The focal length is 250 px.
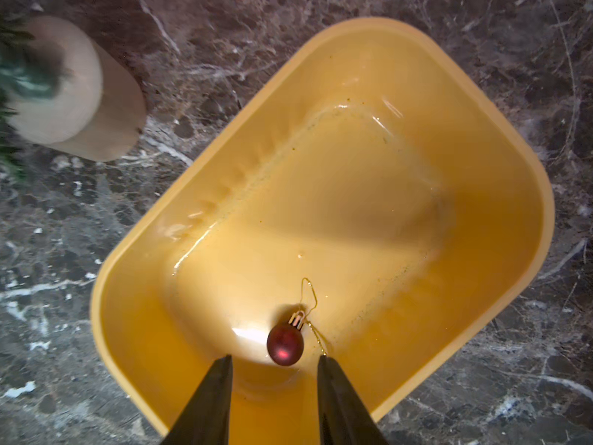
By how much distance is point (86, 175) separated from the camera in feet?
0.646

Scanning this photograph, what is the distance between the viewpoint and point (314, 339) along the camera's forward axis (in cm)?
19.6

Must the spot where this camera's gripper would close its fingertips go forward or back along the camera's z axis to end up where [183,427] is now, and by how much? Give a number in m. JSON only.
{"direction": "back", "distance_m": 0.035}

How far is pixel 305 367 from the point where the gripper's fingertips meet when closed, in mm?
119

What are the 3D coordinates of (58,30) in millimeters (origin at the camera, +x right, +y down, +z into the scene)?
(-150, -113, 146)

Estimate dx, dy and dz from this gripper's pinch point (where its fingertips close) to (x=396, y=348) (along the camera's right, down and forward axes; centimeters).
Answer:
(7.1, 2.2, 7.0)

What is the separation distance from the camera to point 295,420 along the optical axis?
186mm

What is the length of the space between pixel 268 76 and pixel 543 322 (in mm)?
274

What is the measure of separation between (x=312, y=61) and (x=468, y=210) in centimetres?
14.0

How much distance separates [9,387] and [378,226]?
1.147 feet

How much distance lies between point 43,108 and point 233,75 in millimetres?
130

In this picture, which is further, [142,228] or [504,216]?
[504,216]

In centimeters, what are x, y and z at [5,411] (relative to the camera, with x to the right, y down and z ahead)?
(-26.5, 16.0, 19.7)

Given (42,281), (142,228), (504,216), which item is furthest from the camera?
(42,281)

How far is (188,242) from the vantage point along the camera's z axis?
0.631ft

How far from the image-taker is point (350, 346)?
0.630ft

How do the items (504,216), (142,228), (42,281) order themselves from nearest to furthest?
(142,228)
(504,216)
(42,281)

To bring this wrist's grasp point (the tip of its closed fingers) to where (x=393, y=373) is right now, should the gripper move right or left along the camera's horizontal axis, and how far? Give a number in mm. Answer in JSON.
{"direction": "right", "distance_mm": 64}

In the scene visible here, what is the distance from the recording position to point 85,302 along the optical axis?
0.197 meters

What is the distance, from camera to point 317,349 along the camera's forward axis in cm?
19.6

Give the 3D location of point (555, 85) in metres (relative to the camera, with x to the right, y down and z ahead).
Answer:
(0.189, -0.094, 0.205)

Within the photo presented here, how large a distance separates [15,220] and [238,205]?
0.655 ft

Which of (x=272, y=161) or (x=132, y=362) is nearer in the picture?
(x=132, y=362)

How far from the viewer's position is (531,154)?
0.137 m

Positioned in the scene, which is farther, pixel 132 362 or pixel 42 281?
pixel 42 281

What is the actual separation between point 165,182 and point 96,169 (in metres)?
0.062

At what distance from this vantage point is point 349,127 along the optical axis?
0.653ft
